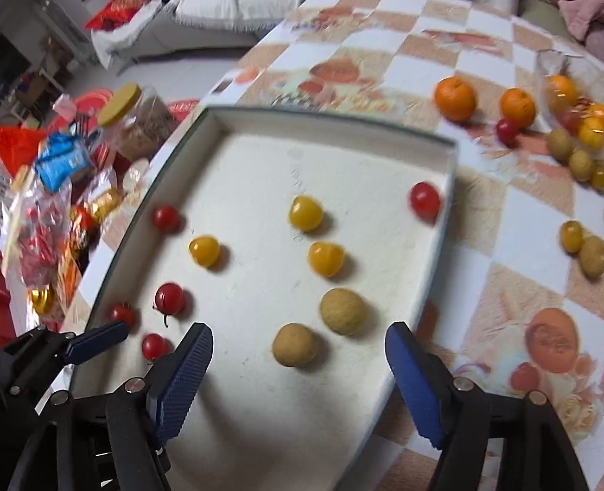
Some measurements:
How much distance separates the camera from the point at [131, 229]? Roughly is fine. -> ~20 centimetres
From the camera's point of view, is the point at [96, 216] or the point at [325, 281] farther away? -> the point at [96, 216]
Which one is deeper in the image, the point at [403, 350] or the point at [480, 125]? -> the point at [480, 125]
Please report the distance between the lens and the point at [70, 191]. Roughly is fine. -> ~43 centimetres
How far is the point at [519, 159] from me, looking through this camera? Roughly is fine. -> ~17 centimetres
